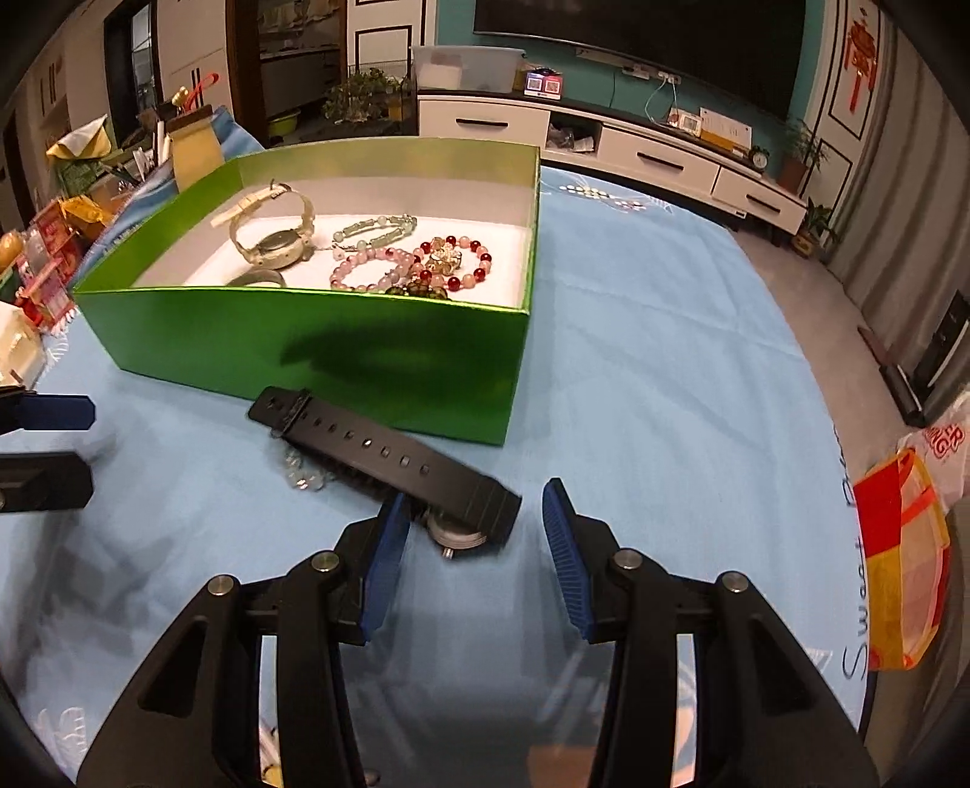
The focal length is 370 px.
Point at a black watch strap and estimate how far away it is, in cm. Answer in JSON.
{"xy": [328, 430], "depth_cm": 12.0}
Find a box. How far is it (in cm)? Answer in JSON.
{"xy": [436, 368], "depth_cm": 12.5}
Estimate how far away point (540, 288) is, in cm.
23.2
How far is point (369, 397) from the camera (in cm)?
14.4
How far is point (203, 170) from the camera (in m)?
0.286
